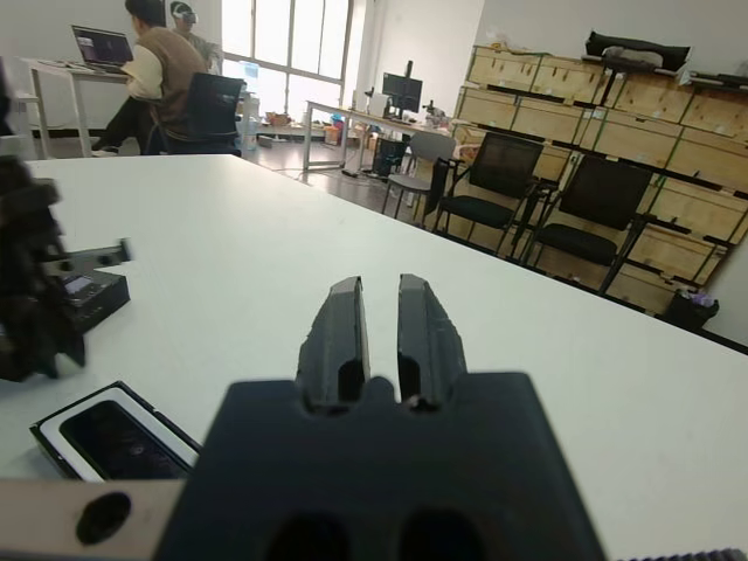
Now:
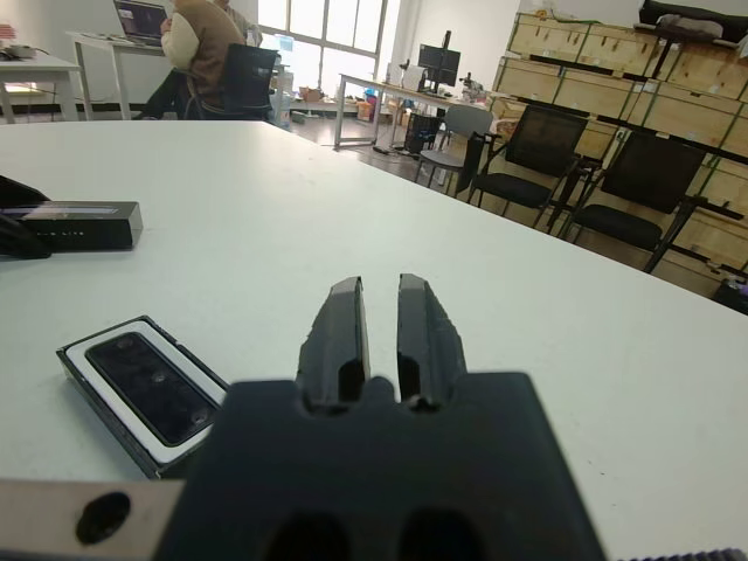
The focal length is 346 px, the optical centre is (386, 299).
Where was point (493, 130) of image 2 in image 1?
[457, 155]
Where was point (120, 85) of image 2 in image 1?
[79, 112]
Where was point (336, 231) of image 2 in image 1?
[309, 271]
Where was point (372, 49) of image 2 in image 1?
[337, 76]
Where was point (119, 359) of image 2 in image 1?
[95, 432]
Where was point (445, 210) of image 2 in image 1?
[414, 239]
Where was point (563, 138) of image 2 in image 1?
[522, 162]
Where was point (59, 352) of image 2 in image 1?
[32, 428]
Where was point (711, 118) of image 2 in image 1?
[655, 141]
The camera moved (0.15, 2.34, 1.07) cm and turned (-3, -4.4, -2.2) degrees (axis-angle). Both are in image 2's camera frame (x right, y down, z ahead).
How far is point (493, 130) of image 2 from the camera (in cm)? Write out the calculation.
Same point in image 1: (457, 155)
Lens distortion: small
Corrected for the turn = (457, 155) rotated by (3, 4.4, 2.2) degrees = (493, 134)
Parallax in y = 134 − 130 = 4 px, too small to triangulate
Depth by eye ≈ 276.9 cm
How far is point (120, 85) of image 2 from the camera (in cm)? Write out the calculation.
Same point in image 1: (79, 112)
Lens distortion: too large to triangulate
Depth by eye ≈ 219.4 cm
